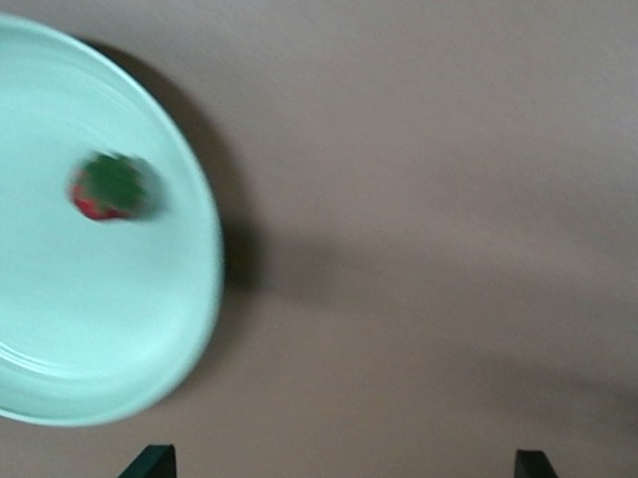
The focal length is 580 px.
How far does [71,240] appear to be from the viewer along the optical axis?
30.6 cm

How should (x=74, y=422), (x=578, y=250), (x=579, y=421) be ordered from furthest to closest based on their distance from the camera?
(x=74, y=422) → (x=579, y=421) → (x=578, y=250)

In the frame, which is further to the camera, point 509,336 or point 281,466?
point 281,466

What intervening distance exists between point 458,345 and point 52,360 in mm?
218

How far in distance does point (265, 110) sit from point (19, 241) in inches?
5.84

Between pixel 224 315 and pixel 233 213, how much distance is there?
0.055m

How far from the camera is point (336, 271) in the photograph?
0.939 feet

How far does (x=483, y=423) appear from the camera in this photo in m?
0.291

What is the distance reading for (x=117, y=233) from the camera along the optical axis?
0.982 feet

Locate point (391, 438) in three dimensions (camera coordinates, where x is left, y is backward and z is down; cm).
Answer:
(-3.9, -30.4, 10.9)

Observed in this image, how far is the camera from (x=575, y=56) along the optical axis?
9.45 inches

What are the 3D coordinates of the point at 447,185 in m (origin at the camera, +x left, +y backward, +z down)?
(-0.060, -0.265, -0.025)

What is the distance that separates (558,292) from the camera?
26.6 cm

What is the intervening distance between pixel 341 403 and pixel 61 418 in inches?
5.74

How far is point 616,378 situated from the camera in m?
0.271

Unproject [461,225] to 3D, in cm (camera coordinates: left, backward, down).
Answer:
(-6.8, -26.8, -0.6)

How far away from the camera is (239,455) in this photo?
32.6 cm

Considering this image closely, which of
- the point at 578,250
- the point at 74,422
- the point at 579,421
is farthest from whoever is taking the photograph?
the point at 74,422

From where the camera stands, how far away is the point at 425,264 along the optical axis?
27.6 centimetres

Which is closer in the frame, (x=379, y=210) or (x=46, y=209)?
(x=379, y=210)

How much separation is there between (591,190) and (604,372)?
93 millimetres

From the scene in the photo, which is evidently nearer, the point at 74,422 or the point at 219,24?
the point at 219,24

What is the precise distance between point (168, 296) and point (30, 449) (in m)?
0.145
